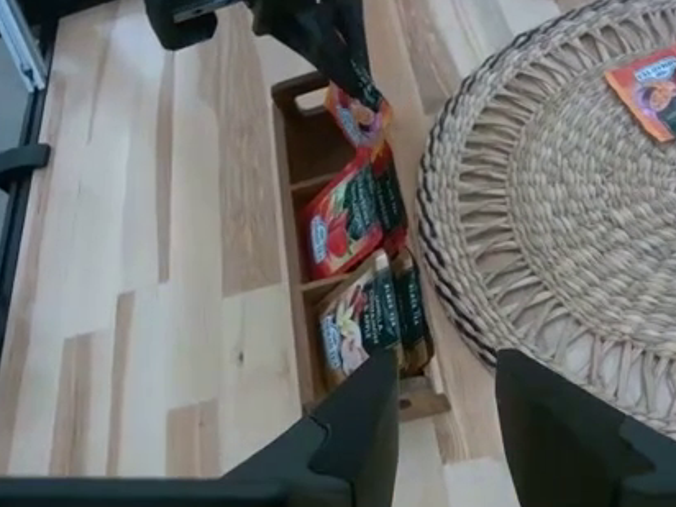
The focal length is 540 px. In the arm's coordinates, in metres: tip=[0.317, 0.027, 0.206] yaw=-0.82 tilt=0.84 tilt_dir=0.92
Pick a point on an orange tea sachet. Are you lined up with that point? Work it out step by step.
Orange tea sachet: pixel (670, 89)
Spot straight below the gripper: (491, 481)
Error right in the image ≈ 0.147 m
Error up in the image ≈ 0.261 m
Image right, in the arm's axes = (cos(yaw), sin(yaw)) = (cos(-0.82), sin(-0.82)) = (0.682, -0.731)
Image up, in the arm's axes = (-sin(yaw), cos(yaw)) = (0.731, 0.682)
Move = error right * image right + error up * image up = 0.147 * (0.682, -0.731) + 0.261 * (0.731, 0.682) = (0.291, 0.071) m
Goal = tip + move = (0.317, 0.027) + (0.291, 0.071) = (0.608, 0.098) m
Distance to move = sqrt(0.291^2 + 0.071^2) = 0.300 m
Lined up (within 0.02 m)? 0.300 >= 0.02, so no
